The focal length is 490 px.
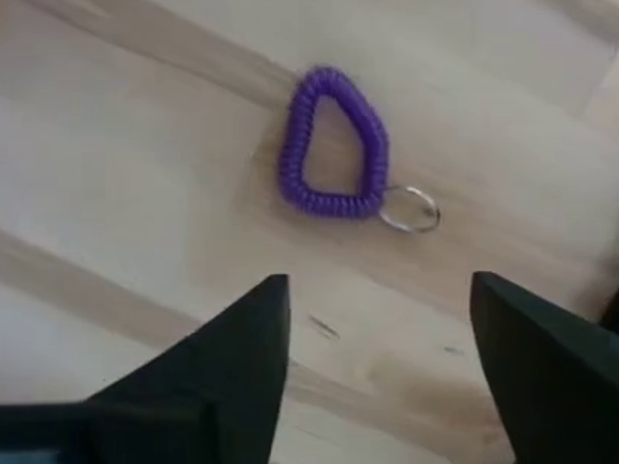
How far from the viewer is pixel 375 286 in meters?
0.19

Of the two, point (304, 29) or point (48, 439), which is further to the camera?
point (304, 29)

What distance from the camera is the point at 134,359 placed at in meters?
0.20

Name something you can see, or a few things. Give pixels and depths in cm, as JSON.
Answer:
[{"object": "purple spring keychain", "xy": [333, 146], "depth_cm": 18.1}]

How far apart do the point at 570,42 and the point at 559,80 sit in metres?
0.01

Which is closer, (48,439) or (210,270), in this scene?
(48,439)

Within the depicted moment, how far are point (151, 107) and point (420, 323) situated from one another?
130 millimetres

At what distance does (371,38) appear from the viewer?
17.3 cm

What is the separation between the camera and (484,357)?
0.10 meters

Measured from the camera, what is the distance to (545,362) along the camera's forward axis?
7.5 cm

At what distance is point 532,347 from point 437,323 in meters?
0.12

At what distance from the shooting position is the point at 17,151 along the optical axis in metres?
0.18

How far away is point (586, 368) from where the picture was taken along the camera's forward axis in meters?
0.06

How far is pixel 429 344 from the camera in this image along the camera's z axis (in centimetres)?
19.4

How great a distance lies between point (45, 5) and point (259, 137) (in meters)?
0.09

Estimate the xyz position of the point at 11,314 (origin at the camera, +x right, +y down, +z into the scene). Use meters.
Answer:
(-0.114, 0.032, 0.197)

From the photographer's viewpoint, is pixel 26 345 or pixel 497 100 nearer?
pixel 497 100

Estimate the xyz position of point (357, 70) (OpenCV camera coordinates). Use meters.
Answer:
(0.018, -0.059, 0.175)
